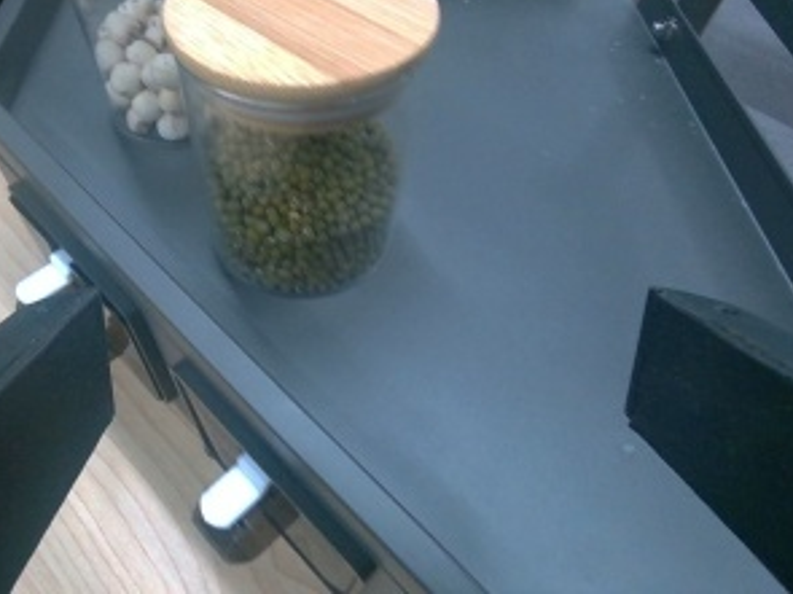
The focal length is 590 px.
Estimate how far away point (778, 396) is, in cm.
6.9
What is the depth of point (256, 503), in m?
0.170
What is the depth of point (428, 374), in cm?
17.4
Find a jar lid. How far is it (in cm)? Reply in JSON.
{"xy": [297, 22], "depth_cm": 13.4}
